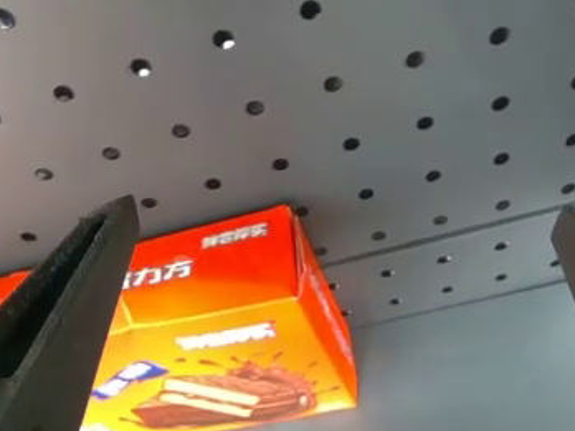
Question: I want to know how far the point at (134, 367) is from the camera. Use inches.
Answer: 7.9 in.

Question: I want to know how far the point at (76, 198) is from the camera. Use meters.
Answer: It's about 0.192 m away.

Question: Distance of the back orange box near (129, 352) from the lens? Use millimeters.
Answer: Roughly 193 mm from the viewpoint.

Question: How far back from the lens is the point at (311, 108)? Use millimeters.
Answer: The point at (311, 108) sits about 172 mm away.

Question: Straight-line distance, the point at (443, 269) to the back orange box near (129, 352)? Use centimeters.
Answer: Around 13.5 cm, point to point.

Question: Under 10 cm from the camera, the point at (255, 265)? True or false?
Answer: false

